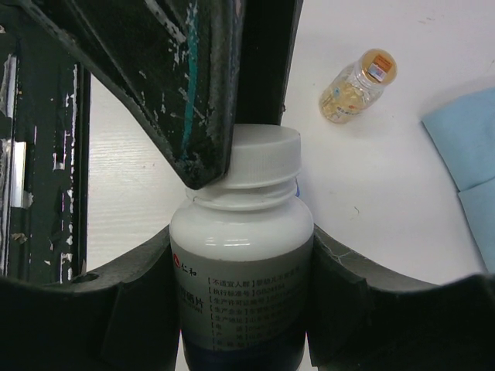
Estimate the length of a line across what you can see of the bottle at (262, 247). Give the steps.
True size ≈ 4.6 cm
Endpoints: (172, 247), (312, 247)
Size in pixels = 312 - 172 = 140 px
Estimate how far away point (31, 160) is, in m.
0.31
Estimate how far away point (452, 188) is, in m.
0.39
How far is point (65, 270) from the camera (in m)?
0.30
